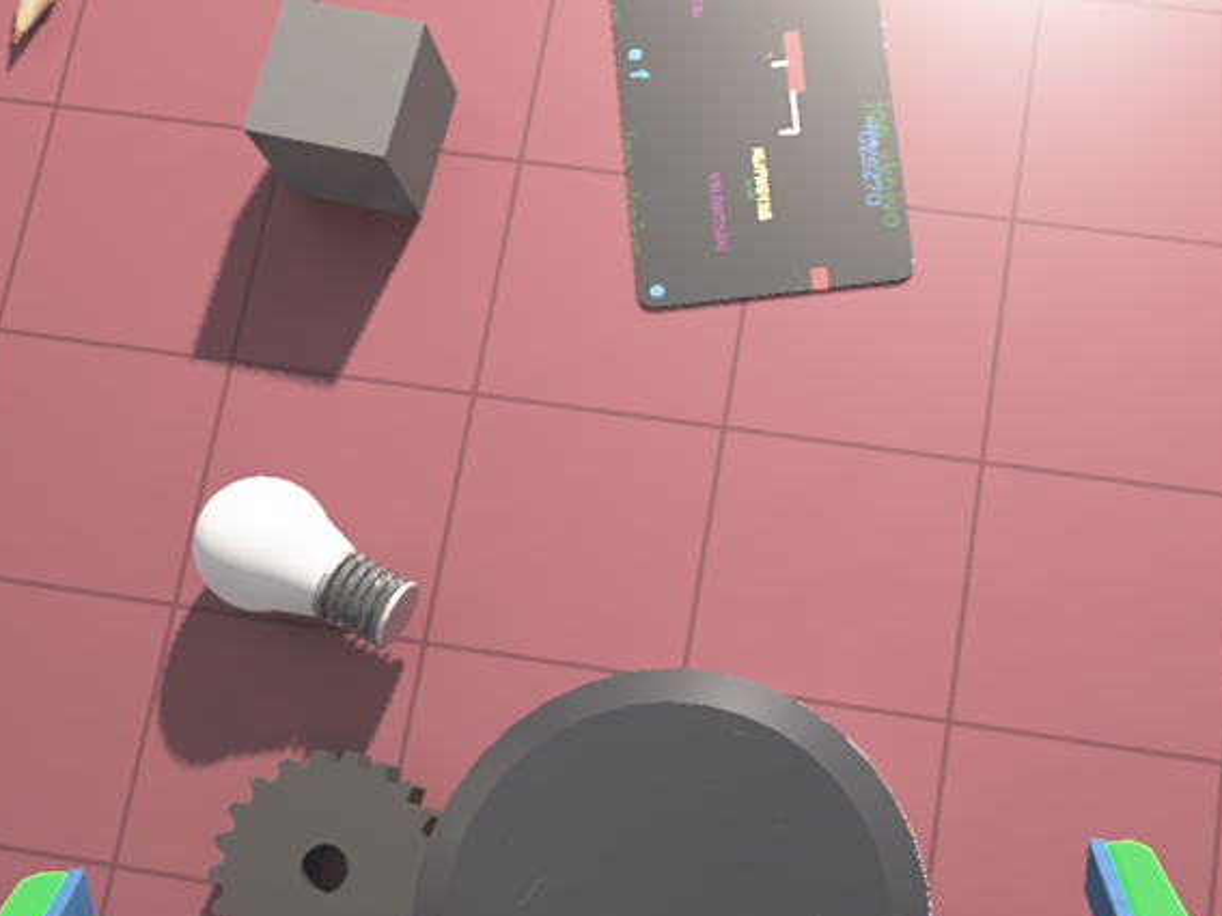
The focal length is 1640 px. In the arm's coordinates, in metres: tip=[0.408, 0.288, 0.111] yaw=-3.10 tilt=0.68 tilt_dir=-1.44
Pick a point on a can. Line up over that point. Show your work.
Can: pixel (671, 873)
Spot straight below the gripper: (633, 882)
Offset right in the image ≈ 0.004 m
Offset up in the image ≈ 0.000 m
Image right, in the arm's axes = (cos(yaw), sin(yaw)) = (cos(-3.10), sin(-3.10)) = (-0.999, -0.042)
Image up, in the arm's axes = (-sin(yaw), cos(yaw)) = (0.042, -0.999)
Move = offset right × image right + offset up × image up = 0.004 × (-0.999, -0.042) + 0.000 × (0.042, -0.999) = (-0.004, 0.000) m
Goal = tip + move = (0.408, 0.288) + (-0.004, 0.000) = (0.404, 0.288) m
Distance to move = √((-0.004)² + 0.000²) = 0.004 m
Lined up before moving (within 0.02 m)? 0.004 < 0.02, so yes
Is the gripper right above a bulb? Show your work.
Bulb: pixel (296, 563)
Spot straight below the gripper: (633, 882)
Offset right in the image ≈ -0.073 m
Offset up in the image ≈ 0.058 m
Image right, in the arm's axes = (cos(yaw), sin(yaw)) = (cos(-3.10), sin(-3.10)) = (-0.999, -0.042)
Image up, in the arm's axes = (-sin(yaw), cos(yaw)) = (0.042, -0.999)
Move = offset right × image right + offset up × image up = -0.073 × (-0.999, -0.042) + 0.058 × (0.042, -0.999) = (0.075, -0.055) m
Goal = tip + move = (0.408, 0.288) + (0.075, -0.055) = (0.483, 0.233) m
Distance to move = √(0.075² + (-0.055)²) = 0.093 m
Lined up (within 0.02 m)? 0.093 ≥ 0.02, so no
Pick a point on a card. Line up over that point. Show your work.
Card: pixel (759, 147)
Spot straight below the gripper: (633, 882)
Offset right in the image ≈ 0.012 m
Offset up in the image ≈ 0.143 m
Image right, in the arm's axes = (cos(yaw), sin(yaw)) = (cos(-3.10), sin(-3.10)) = (-0.999, -0.042)
Image up, in the arm's axes = (-sin(yaw), cos(yaw)) = (0.042, -0.999)
Move = offset right × image right + offset up × image up = 0.012 × (-0.999, -0.042) + 0.143 × (0.042, -0.999) = (-0.006, -0.143) m
Goal = tip + move = (0.408, 0.288) + (-0.006, -0.143) = (0.402, 0.145) m
Distance to move = √((-0.006)² + (-0.143)²) = 0.143 m
Lined up before moving (within 0.02 m)? 0.143 ≥ 0.02, so no
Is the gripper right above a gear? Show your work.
Gear: pixel (287, 869)
Spot straight below the gripper: (633, 882)
Offset right in the image ≈ -0.076 m
Offset up in the image ≈ 0.005 m
Image right, in the arm's axes = (cos(yaw), sin(yaw)) = (cos(-3.10), sin(-3.10)) = (-0.999, -0.042)
Image up, in the arm's axes = (-sin(yaw), cos(yaw)) = (0.042, -0.999)
Move = offset right × image right + offset up × image up = -0.076 × (-0.999, -0.042) + 0.005 × (0.042, -0.999) = (0.076, -0.002) m
Goal = tip + move = (0.408, 0.288) + (0.076, -0.002) = (0.484, 0.286) m
Distance to move = √(0.076² + (-0.002)²) = 0.076 m
Lined up (within 0.02 m)? 0.076 ≥ 0.02, so no
